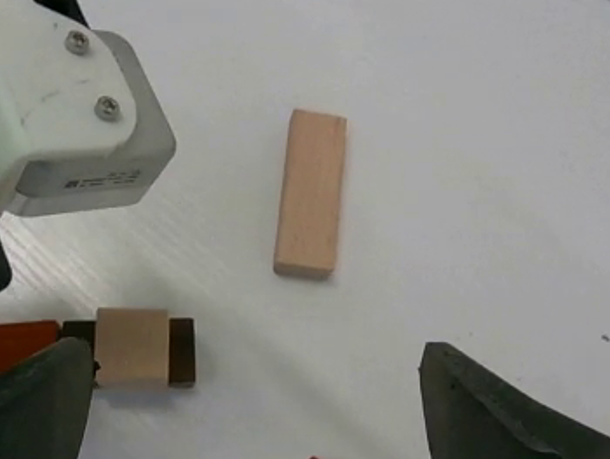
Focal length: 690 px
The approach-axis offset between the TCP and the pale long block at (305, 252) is 152 mm.
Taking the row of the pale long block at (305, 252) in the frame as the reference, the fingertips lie below it.
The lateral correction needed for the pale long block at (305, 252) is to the right.
